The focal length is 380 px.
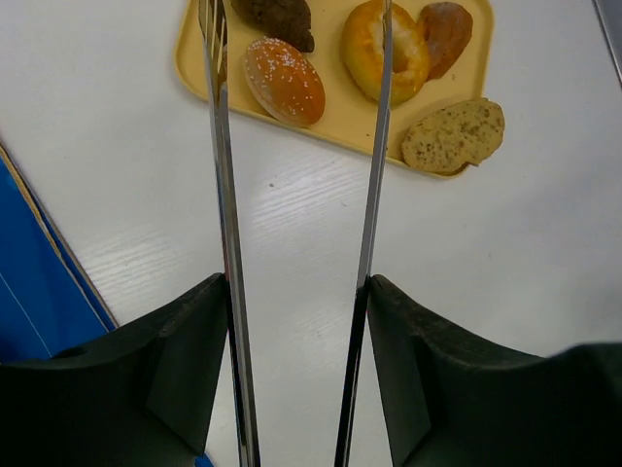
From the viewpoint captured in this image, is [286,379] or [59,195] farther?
[286,379]

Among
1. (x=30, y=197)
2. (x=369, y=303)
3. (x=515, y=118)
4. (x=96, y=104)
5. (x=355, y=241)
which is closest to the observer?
(x=369, y=303)

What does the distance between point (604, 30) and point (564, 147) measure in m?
0.18

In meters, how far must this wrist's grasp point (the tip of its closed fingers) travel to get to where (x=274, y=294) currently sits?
0.20

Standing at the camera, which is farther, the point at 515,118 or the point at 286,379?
the point at 515,118

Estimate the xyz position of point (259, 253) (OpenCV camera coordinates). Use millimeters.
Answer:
(-48, 13, 340)

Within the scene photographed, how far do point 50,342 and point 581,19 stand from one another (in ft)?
2.20

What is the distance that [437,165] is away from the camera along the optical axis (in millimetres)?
371

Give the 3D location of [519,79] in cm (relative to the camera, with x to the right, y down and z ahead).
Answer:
(24.1, -18.7, 44.0)

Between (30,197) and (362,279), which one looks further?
(362,279)

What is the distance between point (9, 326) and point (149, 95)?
20.7cm

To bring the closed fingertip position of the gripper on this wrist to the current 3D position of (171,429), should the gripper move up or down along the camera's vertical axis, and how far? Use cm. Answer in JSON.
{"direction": "down", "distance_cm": 2.6}

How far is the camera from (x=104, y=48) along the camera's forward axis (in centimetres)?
30.8

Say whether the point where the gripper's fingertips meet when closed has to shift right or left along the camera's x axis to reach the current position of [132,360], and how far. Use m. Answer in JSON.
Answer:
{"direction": "left", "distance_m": 0.027}

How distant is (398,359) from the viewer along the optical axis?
0.09 meters

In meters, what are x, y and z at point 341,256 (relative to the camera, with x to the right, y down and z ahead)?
(0.027, 0.017, 0.364)

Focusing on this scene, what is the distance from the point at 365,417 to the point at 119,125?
1.125 ft

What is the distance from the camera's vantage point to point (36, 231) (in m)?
0.28

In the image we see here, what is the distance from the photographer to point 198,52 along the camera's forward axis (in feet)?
1.08

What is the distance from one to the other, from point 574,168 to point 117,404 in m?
0.55

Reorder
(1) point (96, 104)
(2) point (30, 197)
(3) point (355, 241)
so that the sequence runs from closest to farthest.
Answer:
(2) point (30, 197), (1) point (96, 104), (3) point (355, 241)

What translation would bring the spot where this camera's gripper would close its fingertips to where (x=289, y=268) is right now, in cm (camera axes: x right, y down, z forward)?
(-1.7, 1.0, 19.9)

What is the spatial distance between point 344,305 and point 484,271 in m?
0.17

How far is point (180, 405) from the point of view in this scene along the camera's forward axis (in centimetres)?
8.9

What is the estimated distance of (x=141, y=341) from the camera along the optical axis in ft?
0.27

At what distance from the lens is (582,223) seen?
18.18 inches

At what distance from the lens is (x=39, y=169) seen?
29.1 centimetres
